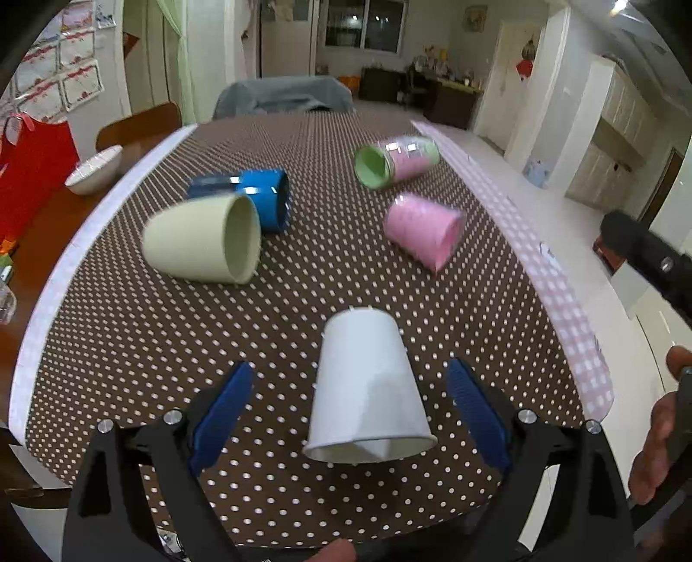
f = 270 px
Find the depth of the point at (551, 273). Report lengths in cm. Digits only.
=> 29.2
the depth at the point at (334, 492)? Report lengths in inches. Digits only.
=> 5.4
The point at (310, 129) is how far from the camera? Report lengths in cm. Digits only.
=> 51.5
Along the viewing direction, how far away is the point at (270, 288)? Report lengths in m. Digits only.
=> 0.236
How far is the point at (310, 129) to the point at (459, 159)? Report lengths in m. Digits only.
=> 0.333
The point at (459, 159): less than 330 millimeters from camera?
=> no
